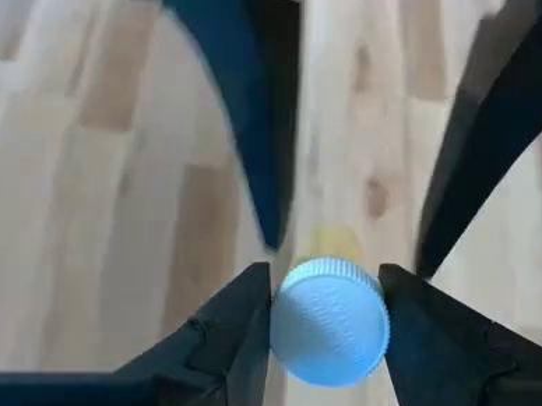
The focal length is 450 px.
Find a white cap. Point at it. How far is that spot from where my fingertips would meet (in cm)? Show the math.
Where the fingertips would meet: pixel (332, 286), depth ≈ 11.0 cm
White cap: pixel (330, 324), depth ≈ 9.0 cm
Ahead = object depth - fingertip depth = 9.0 - 11.0 = -2.0 cm
Right of the fingertips ≈ -0.2 cm
Down from the fingertips ≈ 0.4 cm
Straight-line distance = √(ahead² + right² + down²) = √((-2.0)² + (-0.2)² + 0.4²) = 2.0 cm
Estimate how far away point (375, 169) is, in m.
0.372
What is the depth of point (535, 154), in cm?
41.1
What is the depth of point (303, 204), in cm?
35.0
